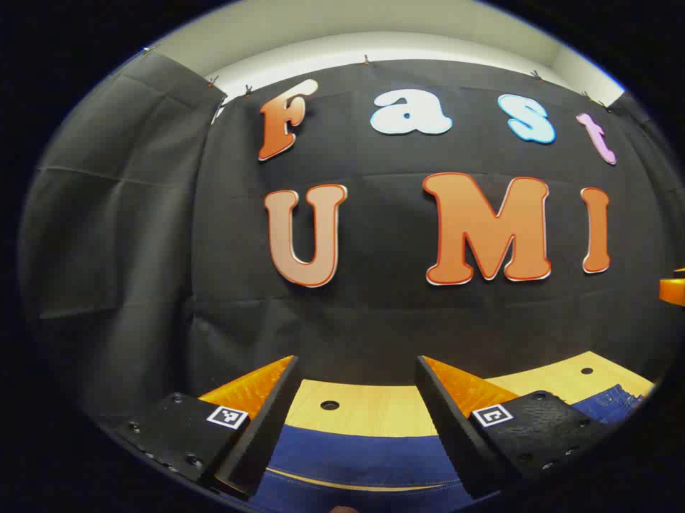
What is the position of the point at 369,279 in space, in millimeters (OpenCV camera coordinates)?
(73, 71, 605)

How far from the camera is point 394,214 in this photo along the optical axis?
0.551 meters

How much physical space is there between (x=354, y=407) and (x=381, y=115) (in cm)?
96.7

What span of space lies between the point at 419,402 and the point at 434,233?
569mm

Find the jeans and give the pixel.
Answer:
(614,402)

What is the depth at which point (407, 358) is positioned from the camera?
58.8cm

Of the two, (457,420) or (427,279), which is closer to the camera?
(457,420)

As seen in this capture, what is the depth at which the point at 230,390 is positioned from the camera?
3.42 inches

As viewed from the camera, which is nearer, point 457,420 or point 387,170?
point 457,420

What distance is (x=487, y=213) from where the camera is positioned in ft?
1.455

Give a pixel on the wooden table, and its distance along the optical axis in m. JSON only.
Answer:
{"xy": [364, 410], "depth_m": 0.525}

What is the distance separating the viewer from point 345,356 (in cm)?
67.0

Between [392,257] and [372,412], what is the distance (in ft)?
1.685

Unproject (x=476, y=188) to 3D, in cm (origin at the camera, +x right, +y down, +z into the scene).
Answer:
(31.1, -18.4, 44.8)

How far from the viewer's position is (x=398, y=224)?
55.1cm

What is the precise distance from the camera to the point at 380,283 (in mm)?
594

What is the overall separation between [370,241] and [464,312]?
12.67 inches

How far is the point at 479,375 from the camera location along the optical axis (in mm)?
487

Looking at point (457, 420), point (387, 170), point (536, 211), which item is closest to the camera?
point (457, 420)
